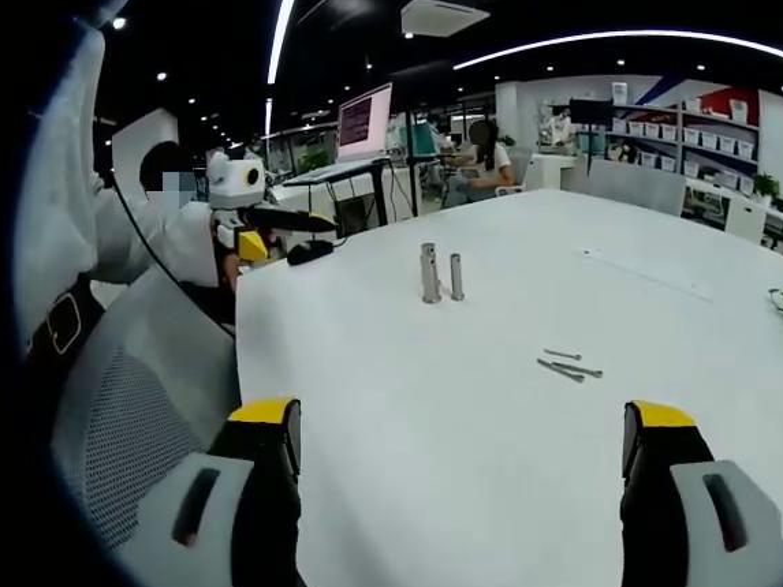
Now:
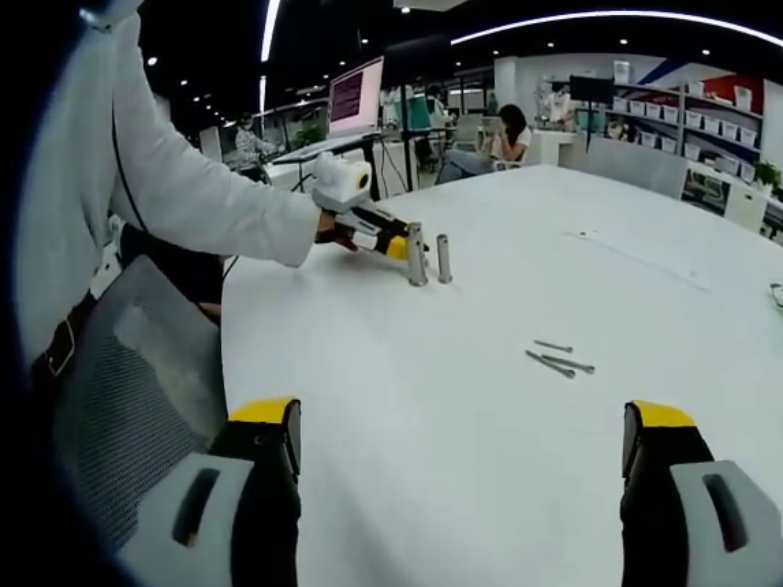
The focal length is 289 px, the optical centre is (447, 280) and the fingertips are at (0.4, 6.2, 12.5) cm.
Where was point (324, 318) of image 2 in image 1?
[337, 330]
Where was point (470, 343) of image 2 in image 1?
[483, 353]
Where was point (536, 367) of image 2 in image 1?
[546, 374]
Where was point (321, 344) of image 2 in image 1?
[338, 354]
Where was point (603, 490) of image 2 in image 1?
[603, 492]
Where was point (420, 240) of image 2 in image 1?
[434, 260]
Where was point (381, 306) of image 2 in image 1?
[394, 321]
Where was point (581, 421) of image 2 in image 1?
[590, 421]
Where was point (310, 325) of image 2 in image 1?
[327, 336]
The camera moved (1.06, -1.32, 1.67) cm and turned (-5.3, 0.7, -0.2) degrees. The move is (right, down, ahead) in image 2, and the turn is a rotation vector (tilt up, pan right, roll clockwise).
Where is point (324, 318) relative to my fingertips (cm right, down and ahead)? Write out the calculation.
Match in image 1: (337, 330)
Lens distortion: too large to triangulate
Depth ≈ 32.2 cm
Right of the camera ≈ -14.7 cm
Down from the camera ≈ 4.6 cm
From the fingertips = (right, down, depth) - fingertips = (-14.7, 4.6, 32.2) - (0.4, 6.2, 12.5) = (-15.1, -1.6, 19.7) cm
Would the fingertips close on that exact spot? no
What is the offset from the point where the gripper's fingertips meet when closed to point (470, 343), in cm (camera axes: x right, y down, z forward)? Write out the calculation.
Match in image 1: (483, 353)
Lens distortion: too large to triangulate
Depth ≈ 27.9 cm
Right of the camera = (x - centre x) * depth / focal length = (470 - 447) * 27.9 / 289 = 2.2 cm
Down from the camera = (y - centre y) * depth / focal length = (343 - 280) * 27.9 / 289 = 6.1 cm
From the fingertips = (right, down, depth) - fingertips = (2.2, 6.1, 27.9) - (0.4, 6.2, 12.5) = (1.8, -0.1, 15.4) cm
Would the fingertips close on that exact spot? no
